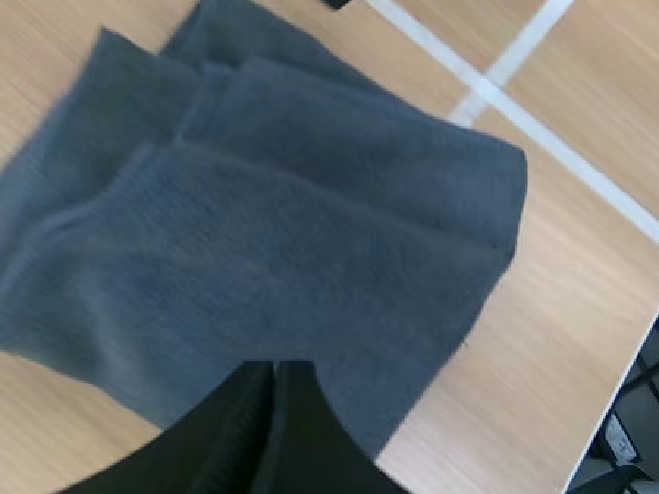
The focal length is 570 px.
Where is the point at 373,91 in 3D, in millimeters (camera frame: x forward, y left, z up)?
(302, -24, 83)

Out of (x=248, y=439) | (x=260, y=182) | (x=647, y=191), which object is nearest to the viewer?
(x=248, y=439)

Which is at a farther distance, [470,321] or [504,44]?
[504,44]

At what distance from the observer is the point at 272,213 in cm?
26.9

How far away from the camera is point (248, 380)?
107 millimetres

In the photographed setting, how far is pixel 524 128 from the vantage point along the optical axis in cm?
32.7

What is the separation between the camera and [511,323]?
28.8cm

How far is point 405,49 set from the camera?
0.329 meters

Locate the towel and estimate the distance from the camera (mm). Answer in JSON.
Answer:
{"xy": [285, 214], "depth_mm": 271}

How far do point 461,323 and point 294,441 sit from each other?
212 mm

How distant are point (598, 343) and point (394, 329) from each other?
0.365ft

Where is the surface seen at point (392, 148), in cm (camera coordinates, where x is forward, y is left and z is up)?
(29.2, -3.3, 5.1)

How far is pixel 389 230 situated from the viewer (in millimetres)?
282

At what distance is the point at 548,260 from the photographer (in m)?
0.303

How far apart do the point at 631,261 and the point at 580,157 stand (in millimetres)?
66

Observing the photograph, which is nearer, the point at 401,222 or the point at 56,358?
the point at 56,358

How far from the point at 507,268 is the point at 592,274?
0.051m

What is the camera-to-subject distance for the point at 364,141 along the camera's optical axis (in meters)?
0.290
